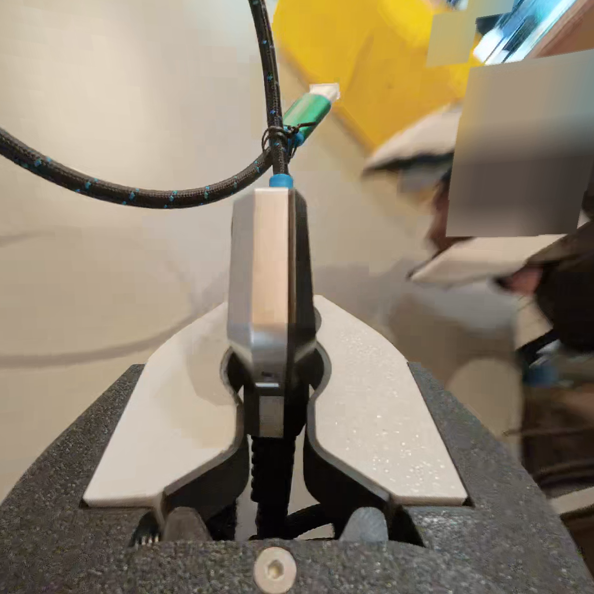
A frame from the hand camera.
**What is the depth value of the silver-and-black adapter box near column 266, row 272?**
approximately 7.2 cm

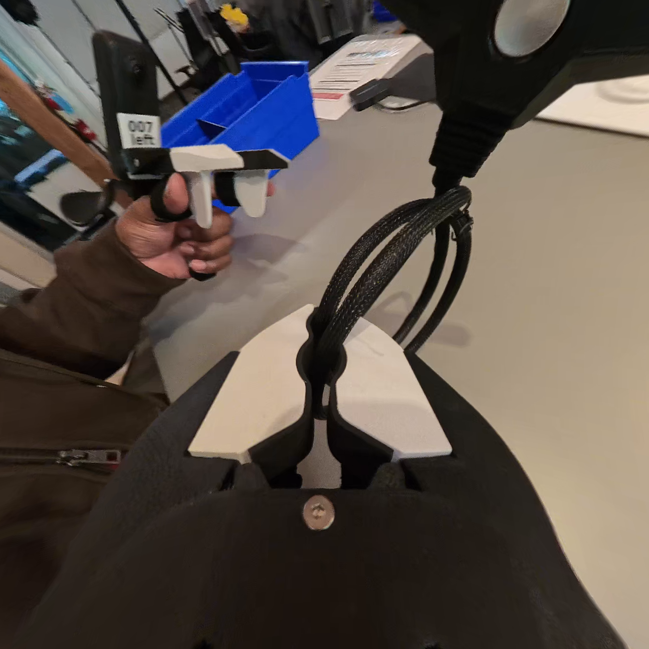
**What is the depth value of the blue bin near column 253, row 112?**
approximately 40.2 cm

